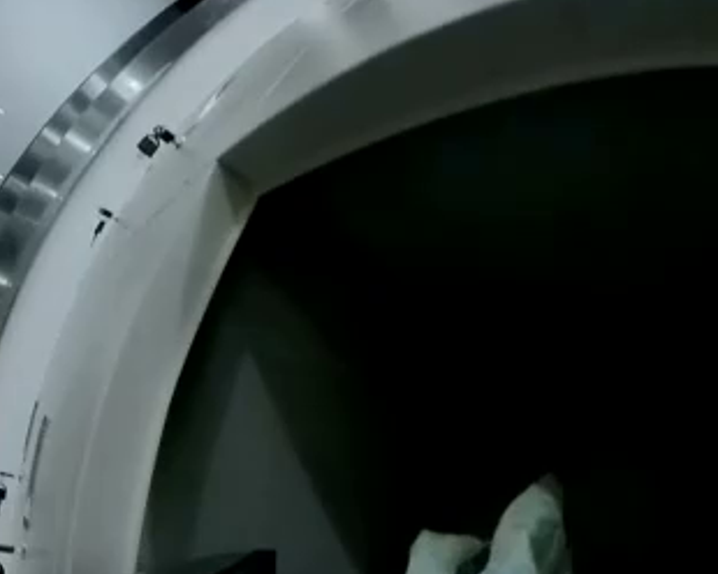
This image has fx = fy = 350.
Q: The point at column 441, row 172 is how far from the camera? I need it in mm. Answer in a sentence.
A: Along the camera's viewing axis, the point at column 441, row 172 is 134 mm out.
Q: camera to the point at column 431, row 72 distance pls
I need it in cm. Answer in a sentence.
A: Along the camera's viewing axis, the point at column 431, row 72 is 11 cm out.
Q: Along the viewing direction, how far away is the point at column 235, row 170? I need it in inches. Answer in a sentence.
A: Seen from the camera, the point at column 235, row 170 lies at a depth of 7 in.
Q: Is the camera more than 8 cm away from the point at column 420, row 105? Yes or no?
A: yes
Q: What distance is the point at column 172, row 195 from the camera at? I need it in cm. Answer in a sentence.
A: The distance between the lens and the point at column 172, row 195 is 22 cm.
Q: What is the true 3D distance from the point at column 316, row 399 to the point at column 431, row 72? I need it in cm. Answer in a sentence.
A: The point at column 316, row 399 and the point at column 431, row 72 sit about 17 cm from each other.
